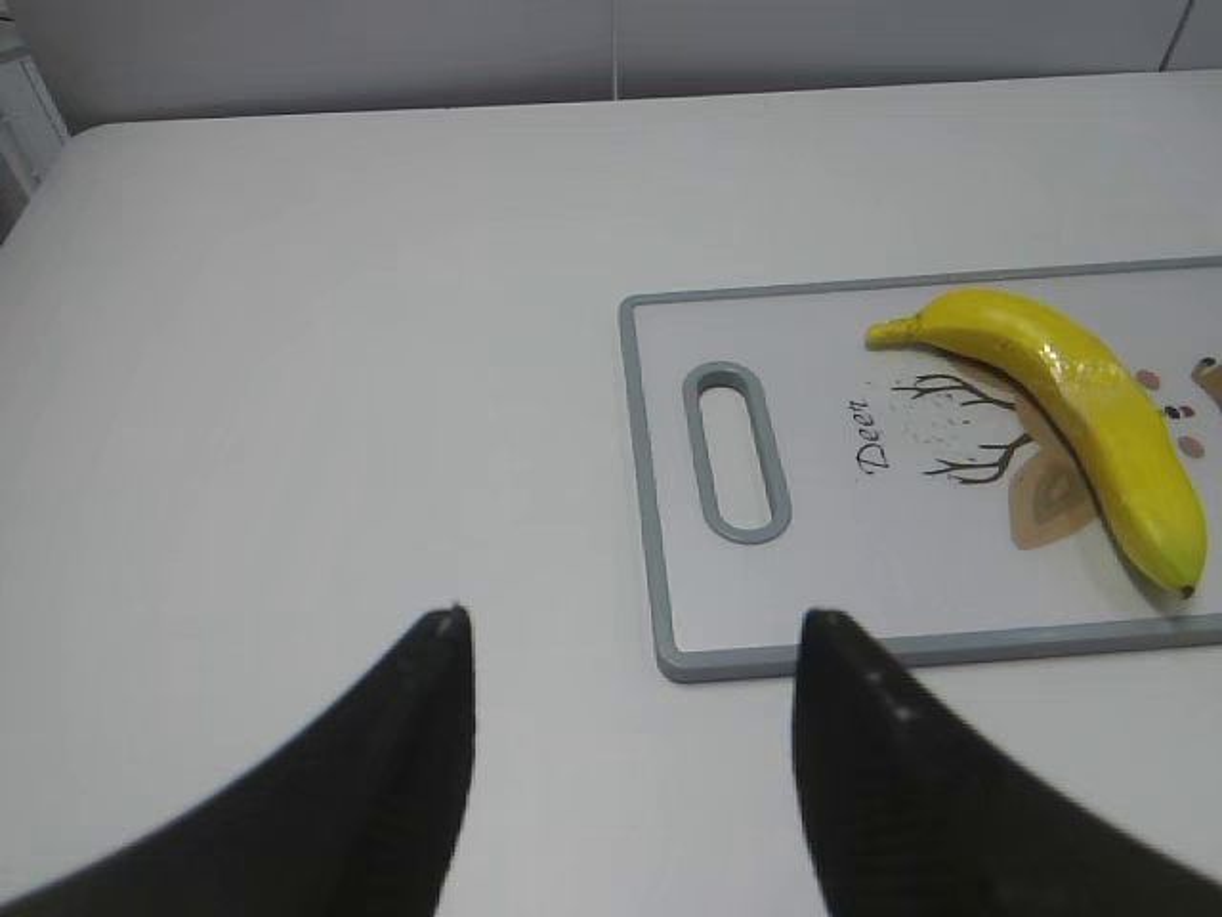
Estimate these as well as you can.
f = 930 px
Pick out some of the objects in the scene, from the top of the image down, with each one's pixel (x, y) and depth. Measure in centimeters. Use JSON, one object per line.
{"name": "yellow banana", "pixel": [1114, 428], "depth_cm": 40.2}
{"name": "white cutting board", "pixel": [932, 511], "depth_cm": 41.3}

